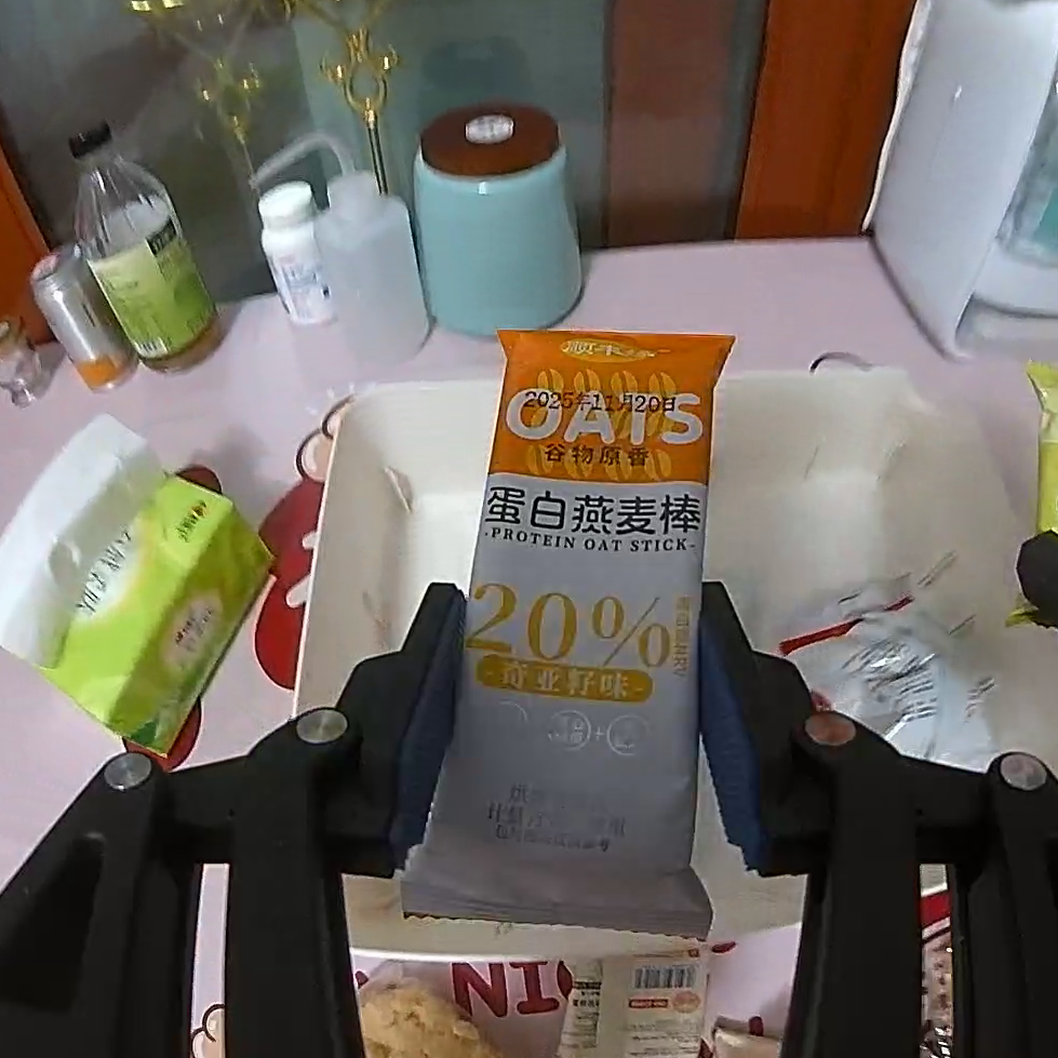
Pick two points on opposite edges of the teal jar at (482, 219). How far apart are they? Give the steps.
Real size ≈ 10.0 cm
Edges: (418, 229), (573, 207)
Size in the image = sqrt((573 - 418)^2 + (229 - 207)^2) = 157 px
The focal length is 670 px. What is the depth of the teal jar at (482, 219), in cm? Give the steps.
Distance = focal length * real size / size in the image = 670 * 10.0 / 157 = 42.7 cm
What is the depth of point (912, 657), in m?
0.259
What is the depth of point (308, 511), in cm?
37.2
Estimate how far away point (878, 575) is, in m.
0.339
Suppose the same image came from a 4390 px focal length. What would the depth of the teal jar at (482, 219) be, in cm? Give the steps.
Distance = focal length * real size / size in the image = 4390 * 10.0 / 157 = 279.6 cm
